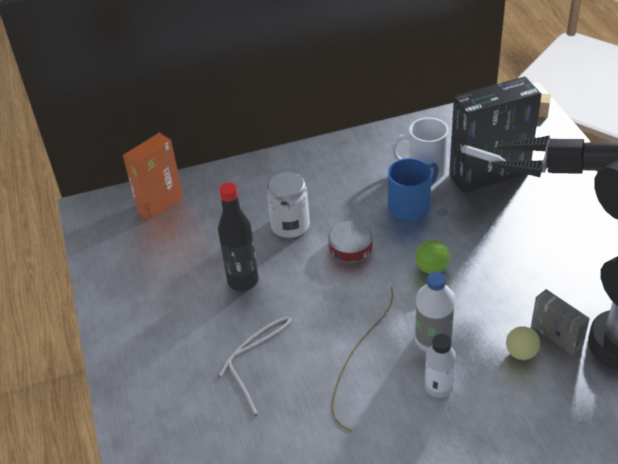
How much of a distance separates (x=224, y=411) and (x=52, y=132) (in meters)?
0.879

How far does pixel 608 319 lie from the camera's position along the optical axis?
1.529 metres

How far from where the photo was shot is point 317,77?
7.205 feet

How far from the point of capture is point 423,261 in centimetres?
168.4

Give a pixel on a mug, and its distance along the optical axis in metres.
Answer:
(425, 148), 1.843 metres

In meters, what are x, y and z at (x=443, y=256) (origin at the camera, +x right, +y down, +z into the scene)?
(0.246, 0.045, 1.680)

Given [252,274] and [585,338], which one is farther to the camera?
[252,274]

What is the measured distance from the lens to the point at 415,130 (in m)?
1.893

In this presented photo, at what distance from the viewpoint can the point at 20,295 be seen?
2.892 m

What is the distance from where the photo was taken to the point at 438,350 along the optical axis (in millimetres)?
1448

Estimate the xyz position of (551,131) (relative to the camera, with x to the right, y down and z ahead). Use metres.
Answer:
(0.528, -0.220, 1.996)

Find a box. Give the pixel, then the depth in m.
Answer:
[491,127], 1.776 m

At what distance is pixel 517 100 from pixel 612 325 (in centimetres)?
48.1

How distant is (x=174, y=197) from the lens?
1.891 m

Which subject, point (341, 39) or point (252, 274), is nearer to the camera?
point (252, 274)

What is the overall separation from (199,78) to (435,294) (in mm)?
877

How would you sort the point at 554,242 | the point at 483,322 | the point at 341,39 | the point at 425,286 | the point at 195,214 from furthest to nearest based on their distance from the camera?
the point at 341,39
the point at 195,214
the point at 554,242
the point at 483,322
the point at 425,286

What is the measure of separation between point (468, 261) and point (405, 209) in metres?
0.164

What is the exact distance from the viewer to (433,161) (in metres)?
1.867
